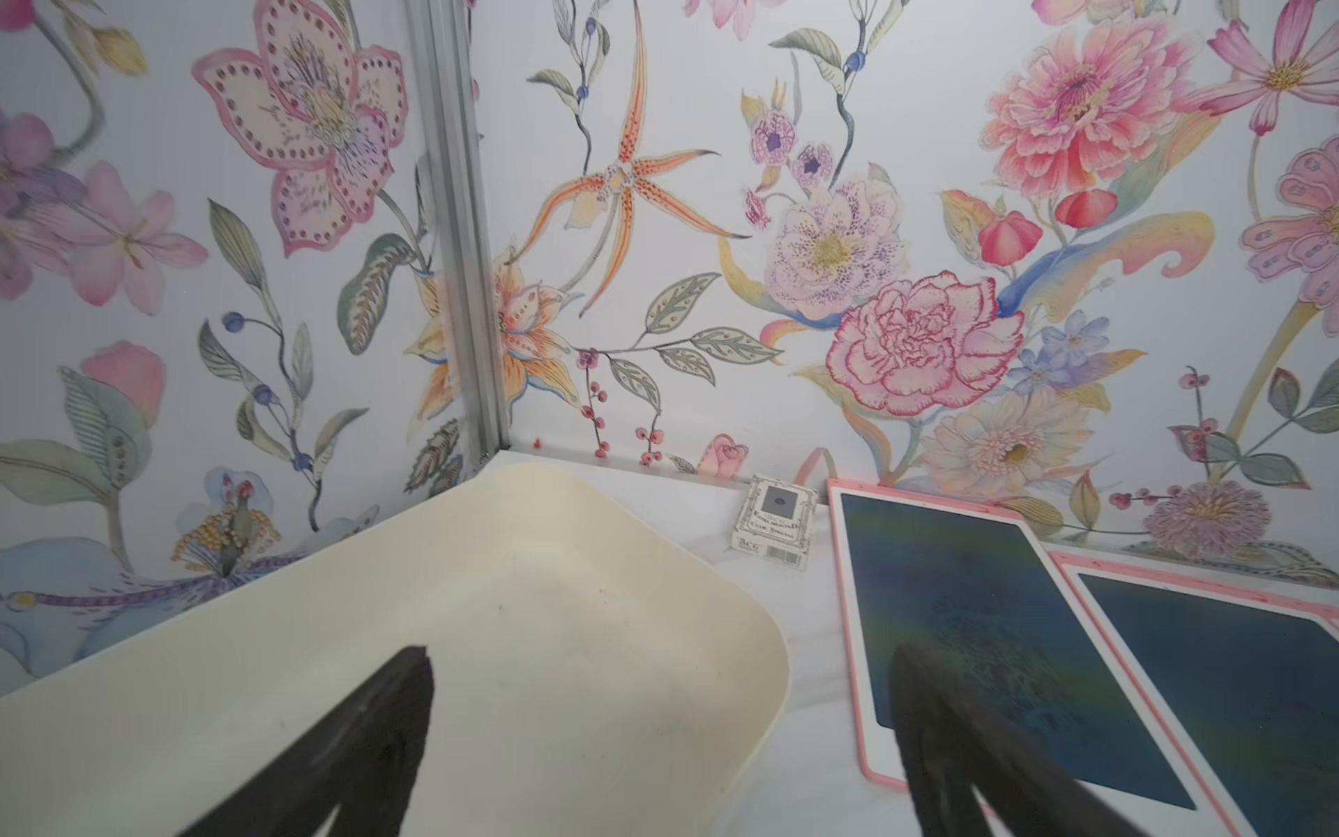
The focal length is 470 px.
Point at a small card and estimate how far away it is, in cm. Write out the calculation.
Pixel: (774, 521)
Opposite edges: (741, 508), (810, 531)
Span in the image = sqrt((810 - 741)^2 + (531 - 508)^2) = 73 px
Real span: about 6.2 cm
Depth = focal length * real span / span in the image = 470 * 6.2 / 73 = 39.9 cm
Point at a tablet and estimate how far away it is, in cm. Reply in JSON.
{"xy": [950, 577], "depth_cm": 39.2}
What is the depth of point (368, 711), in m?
0.08
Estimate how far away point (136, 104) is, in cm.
23.8
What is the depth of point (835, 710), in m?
0.29
